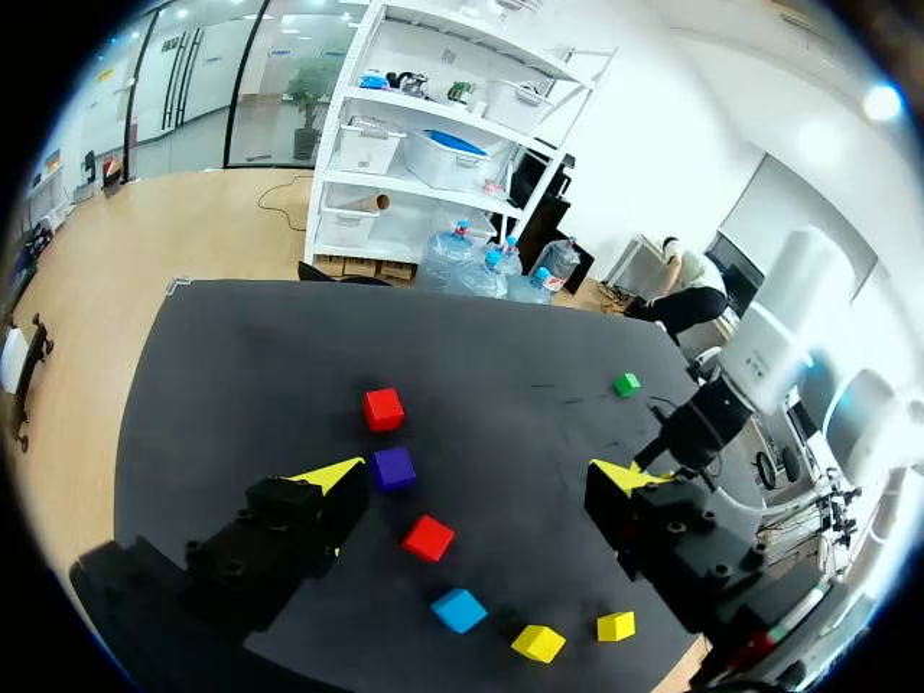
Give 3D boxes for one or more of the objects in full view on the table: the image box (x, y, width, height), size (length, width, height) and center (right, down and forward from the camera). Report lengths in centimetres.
purple cube: [372, 448, 44, 43]; [3.4, 3.1, 2.9]; [-6.4, 11.2, 24.9] cm
red cube: [364, 388, 40, 45]; [3.3, 3.2, 2.9]; [-7.9, 6.5, 28.6] cm

